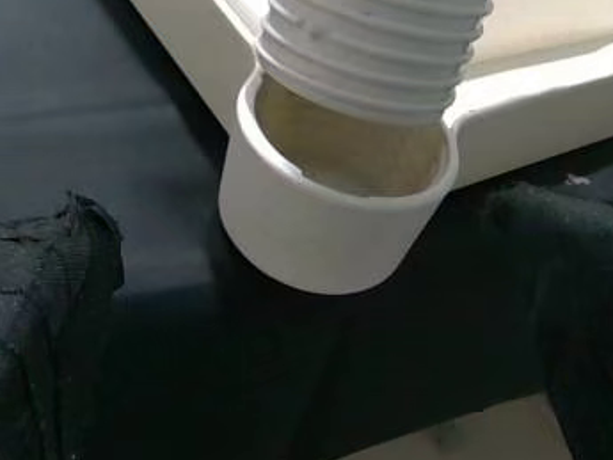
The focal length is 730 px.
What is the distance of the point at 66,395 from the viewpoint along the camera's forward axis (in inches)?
3.07

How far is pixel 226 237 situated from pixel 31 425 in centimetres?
12.7

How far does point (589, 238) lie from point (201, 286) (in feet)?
0.391

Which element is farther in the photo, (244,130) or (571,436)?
(244,130)

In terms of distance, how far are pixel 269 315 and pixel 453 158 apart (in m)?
0.066

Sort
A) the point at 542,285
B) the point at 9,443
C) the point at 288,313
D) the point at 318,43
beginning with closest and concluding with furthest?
the point at 9,443
the point at 542,285
the point at 318,43
the point at 288,313

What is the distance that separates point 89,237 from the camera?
0.287 ft

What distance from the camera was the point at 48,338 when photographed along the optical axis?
0.074 metres

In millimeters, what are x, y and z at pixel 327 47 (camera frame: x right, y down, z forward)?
(4, -36, 141)

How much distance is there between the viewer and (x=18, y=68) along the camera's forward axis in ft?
0.731

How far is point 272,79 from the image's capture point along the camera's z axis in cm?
15.1

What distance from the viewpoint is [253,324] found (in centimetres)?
19.5

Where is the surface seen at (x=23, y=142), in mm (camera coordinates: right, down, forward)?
(-82, -25, 202)

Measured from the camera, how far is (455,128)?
0.164 meters

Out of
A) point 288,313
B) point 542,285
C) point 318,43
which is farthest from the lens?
point 288,313

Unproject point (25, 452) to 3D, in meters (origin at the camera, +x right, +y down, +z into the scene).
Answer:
(-0.027, 0.021, 0.069)

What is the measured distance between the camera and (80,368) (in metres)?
0.083

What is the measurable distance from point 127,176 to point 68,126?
2.6 cm

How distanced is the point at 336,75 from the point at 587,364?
8.1 cm

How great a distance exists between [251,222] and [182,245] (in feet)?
0.085

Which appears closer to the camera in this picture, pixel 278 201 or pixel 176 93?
pixel 278 201

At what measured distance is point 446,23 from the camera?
0.136 meters

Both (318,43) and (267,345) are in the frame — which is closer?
(318,43)
